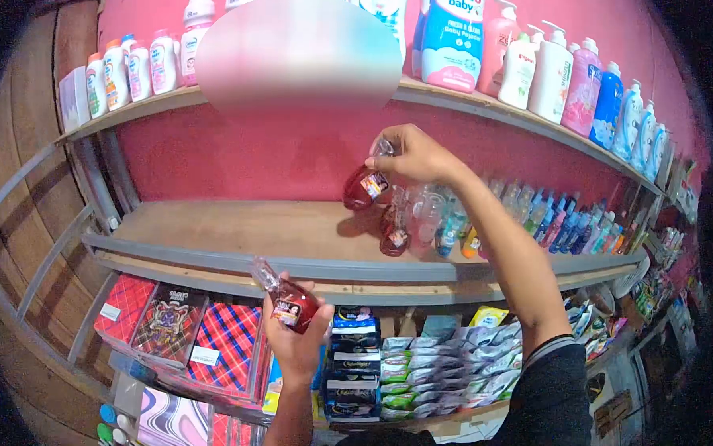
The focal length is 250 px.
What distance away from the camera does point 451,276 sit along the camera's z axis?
406 millimetres

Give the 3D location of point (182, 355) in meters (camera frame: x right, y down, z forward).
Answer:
(-0.419, 0.324, 0.415)

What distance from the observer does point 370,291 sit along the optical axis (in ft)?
1.46

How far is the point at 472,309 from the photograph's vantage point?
2.405ft

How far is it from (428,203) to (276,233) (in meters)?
0.34

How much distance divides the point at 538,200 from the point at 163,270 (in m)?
0.94

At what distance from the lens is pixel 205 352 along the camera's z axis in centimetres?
47.6

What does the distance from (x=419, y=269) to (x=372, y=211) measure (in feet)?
0.88

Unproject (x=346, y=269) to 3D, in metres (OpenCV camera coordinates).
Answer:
(-0.015, 0.077, 0.398)

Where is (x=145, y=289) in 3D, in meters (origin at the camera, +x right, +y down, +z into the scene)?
(-0.650, 0.204, 0.521)

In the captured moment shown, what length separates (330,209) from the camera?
0.62 meters

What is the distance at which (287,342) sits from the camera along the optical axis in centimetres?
27.2

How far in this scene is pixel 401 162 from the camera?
11.98 inches

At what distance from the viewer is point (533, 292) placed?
0.24 m

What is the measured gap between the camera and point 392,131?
0.34 metres
